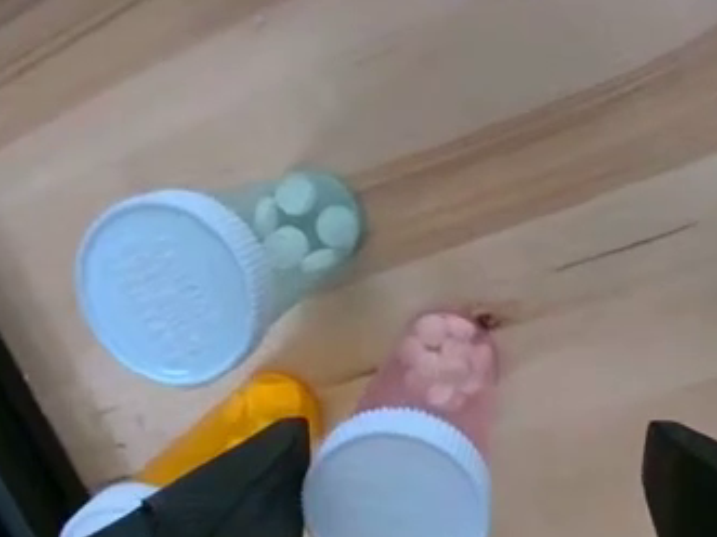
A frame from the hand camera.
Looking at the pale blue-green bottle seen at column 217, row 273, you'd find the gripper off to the right in this shot.
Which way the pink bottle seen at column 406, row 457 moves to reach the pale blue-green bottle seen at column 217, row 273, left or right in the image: left.
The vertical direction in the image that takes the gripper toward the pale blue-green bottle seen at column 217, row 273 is up.
